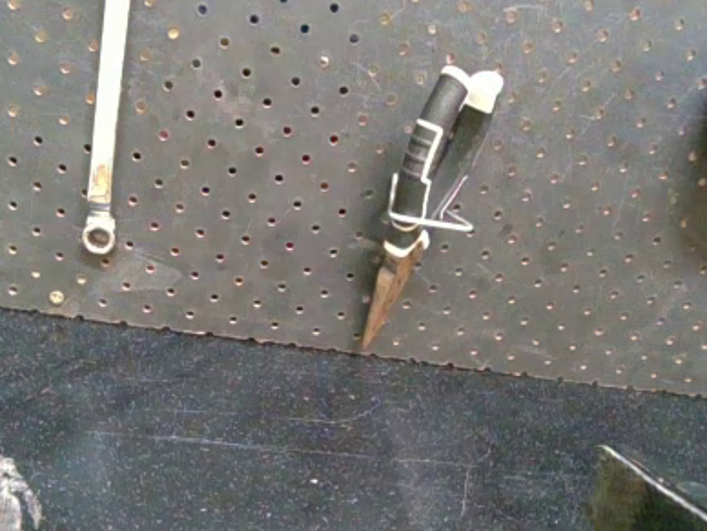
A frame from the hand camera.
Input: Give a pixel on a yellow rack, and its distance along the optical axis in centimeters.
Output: Yellow rack not visible
